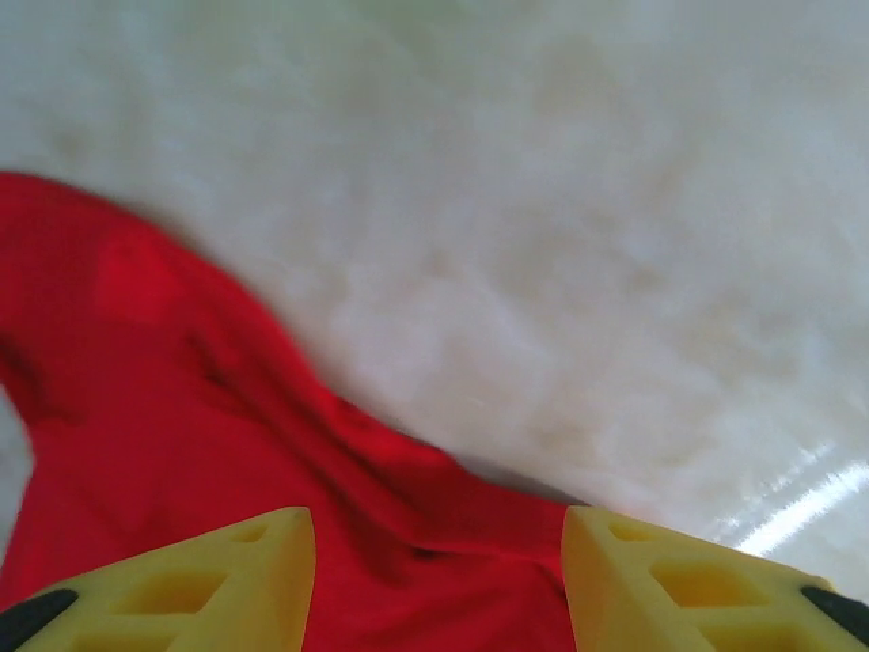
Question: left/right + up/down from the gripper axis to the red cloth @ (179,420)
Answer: left 14.4cm, down 10.3cm

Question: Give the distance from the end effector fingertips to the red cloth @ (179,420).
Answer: 25.3cm

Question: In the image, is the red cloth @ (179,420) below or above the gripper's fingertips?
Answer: above

